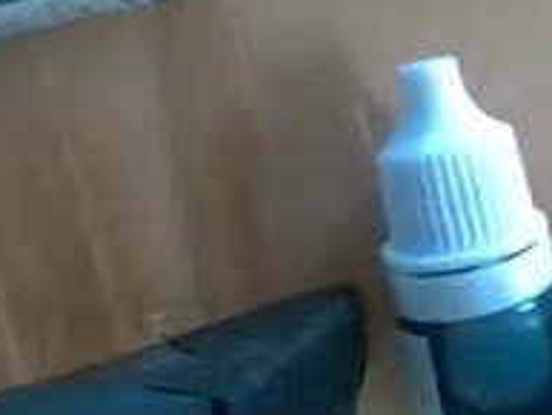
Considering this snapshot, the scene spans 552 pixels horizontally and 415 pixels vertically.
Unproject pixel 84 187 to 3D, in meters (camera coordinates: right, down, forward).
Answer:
(-0.019, -0.002, 0.097)

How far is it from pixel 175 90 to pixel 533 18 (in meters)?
0.036

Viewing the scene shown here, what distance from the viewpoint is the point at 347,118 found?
96 millimetres

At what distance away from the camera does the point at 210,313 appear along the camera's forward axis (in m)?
0.101

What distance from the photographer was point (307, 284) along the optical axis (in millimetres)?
100

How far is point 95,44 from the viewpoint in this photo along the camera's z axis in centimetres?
9.3

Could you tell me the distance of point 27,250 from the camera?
99mm

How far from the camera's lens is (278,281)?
10.0cm

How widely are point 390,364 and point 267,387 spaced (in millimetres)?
38

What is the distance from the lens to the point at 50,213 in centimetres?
9.8

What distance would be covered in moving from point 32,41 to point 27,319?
0.029m

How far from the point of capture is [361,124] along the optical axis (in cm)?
9.6

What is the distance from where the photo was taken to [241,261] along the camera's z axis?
9.9cm

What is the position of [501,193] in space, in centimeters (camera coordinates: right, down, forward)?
(2.2, -0.1, 8.7)

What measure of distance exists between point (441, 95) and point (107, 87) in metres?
0.033

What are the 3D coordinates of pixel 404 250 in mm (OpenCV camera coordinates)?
(13, 4, 90)
